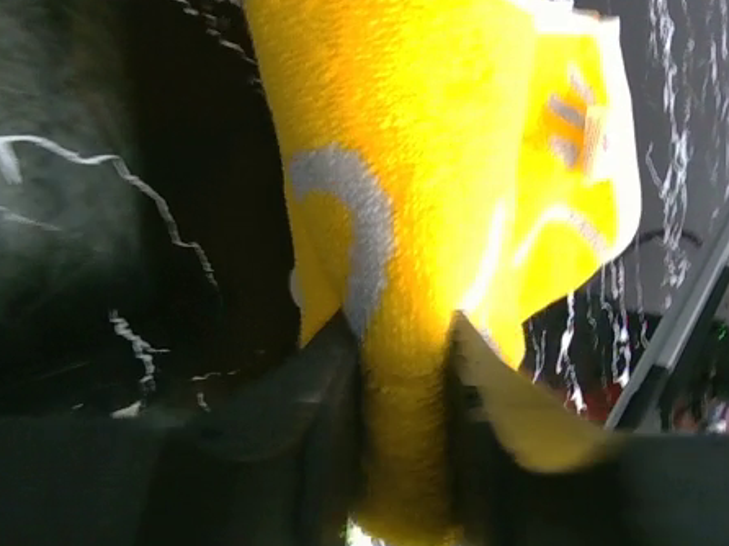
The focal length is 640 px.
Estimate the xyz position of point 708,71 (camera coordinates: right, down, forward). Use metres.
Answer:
(0.252, -0.148, 0.441)

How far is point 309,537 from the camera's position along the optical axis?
0.213 ft

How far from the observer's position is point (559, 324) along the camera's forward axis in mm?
296

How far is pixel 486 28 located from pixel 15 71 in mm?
86

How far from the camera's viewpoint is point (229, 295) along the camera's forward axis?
6.14 inches

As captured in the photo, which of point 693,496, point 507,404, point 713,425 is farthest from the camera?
point 713,425

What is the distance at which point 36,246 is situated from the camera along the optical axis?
0.123 m

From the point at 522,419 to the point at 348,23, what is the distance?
0.075 metres

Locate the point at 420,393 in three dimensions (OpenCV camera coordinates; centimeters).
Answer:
(1.0, 2.2, 11.6)

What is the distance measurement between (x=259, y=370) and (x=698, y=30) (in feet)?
1.319

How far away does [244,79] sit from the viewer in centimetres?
15.1

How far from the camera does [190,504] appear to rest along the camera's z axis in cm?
4.1

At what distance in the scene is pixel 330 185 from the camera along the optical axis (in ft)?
0.389

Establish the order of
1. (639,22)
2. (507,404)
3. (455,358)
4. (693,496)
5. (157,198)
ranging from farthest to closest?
(639,22) → (157,198) → (455,358) → (507,404) → (693,496)

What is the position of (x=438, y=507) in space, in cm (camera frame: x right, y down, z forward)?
(1.4, 4.2, 11.6)

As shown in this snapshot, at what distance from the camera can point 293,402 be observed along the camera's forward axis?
0.089 metres

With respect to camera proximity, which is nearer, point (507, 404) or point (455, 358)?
point (507, 404)

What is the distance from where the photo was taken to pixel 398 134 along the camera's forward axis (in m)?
0.115

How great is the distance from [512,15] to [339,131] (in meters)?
0.042

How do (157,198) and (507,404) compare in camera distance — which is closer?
(507,404)

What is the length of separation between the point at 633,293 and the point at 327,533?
13.18 inches

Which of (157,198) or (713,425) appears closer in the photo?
(157,198)

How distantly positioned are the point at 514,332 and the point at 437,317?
38 mm
